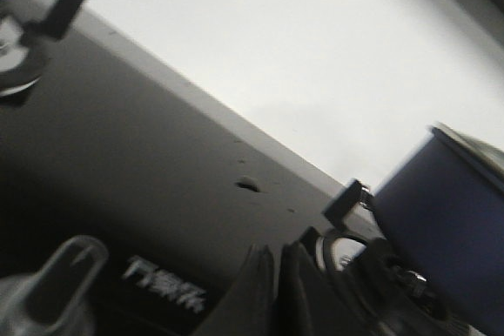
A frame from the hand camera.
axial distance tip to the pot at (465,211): 160 millimeters
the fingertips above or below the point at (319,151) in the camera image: below
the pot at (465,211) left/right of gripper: right
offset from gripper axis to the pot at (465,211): 128 millimeters right, 68 millimeters down
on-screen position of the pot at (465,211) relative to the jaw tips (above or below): above
